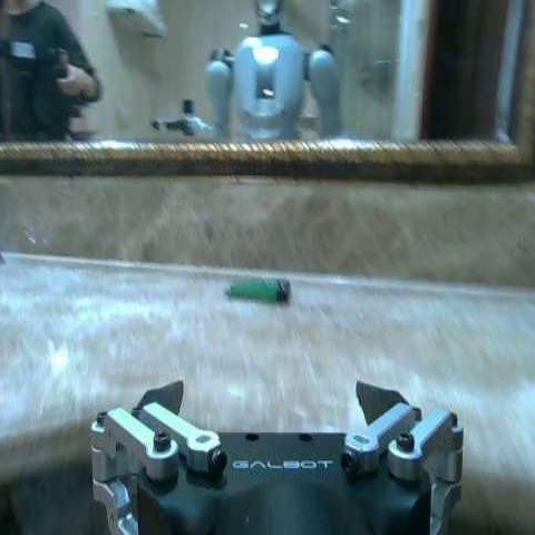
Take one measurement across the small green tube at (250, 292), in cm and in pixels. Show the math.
True span ~ 10.0 cm
Opposite edges: (225, 292), (290, 292)
Span in the image = 290 - 225 = 65 px
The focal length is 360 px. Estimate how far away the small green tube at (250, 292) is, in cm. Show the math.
Distance from the camera = focal length * true span / span in the image = 360 * 10.0 / 65 = 55.4 cm
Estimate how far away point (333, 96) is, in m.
1.35
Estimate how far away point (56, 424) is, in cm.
31.9
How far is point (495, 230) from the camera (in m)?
0.56
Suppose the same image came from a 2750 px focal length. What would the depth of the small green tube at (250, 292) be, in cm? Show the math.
Distance from the camera = focal length * true span / span in the image = 2750 * 10.0 / 65 = 423.1 cm
